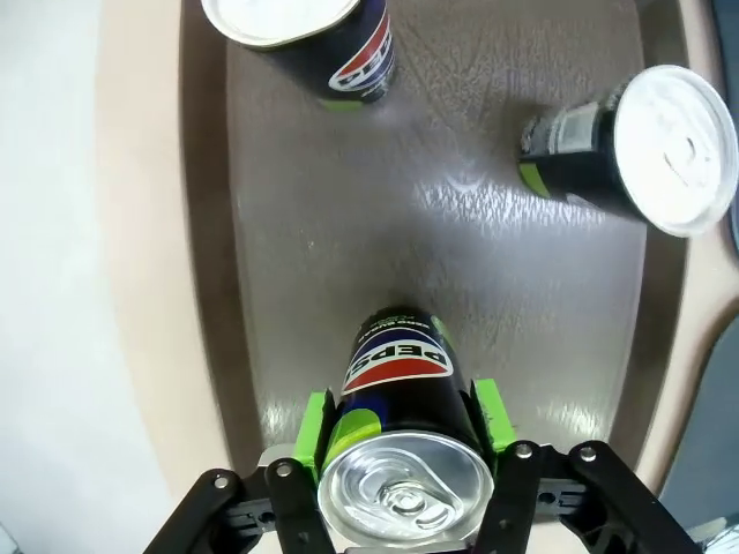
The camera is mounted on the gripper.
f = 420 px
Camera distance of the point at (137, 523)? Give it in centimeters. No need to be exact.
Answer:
35 centimeters.
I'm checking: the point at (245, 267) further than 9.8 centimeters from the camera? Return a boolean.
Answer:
True
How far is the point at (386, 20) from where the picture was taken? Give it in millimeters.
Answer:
127 millimeters.
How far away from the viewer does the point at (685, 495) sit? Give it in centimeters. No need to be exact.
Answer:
28 centimeters.
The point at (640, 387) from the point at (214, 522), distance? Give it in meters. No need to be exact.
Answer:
0.26 meters.
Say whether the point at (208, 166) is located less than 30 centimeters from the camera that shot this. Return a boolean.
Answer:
True
